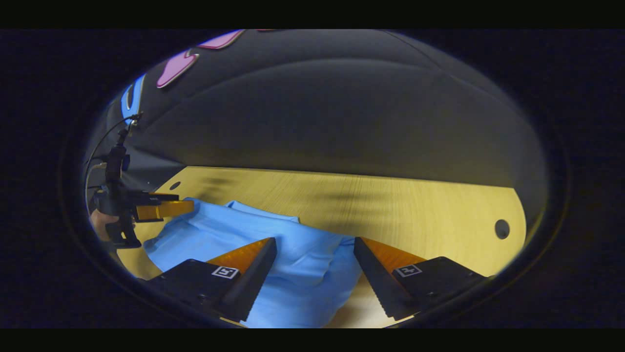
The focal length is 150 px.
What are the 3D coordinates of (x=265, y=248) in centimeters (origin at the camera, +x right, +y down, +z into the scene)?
(-4.4, 6.4, 12.2)

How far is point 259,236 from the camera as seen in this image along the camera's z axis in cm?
18.9

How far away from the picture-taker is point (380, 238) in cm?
17.5

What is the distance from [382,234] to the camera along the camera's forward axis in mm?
179

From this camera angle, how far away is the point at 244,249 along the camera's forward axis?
114 millimetres

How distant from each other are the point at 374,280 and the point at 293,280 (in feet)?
0.31

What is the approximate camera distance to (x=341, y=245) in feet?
0.56

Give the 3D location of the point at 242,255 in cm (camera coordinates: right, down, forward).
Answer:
(-5.9, 6.5, 10.1)

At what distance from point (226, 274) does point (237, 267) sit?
0.02 meters

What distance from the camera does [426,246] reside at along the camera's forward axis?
0.14 m

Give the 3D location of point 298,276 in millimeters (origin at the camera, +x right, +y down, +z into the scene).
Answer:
(-17, 115, 137)

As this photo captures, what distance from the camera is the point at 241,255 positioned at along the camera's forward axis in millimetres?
100

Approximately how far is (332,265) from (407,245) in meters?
0.11

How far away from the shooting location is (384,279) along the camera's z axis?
0.07 m

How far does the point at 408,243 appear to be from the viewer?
15.7cm

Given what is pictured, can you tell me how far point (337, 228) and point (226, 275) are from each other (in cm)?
17.1
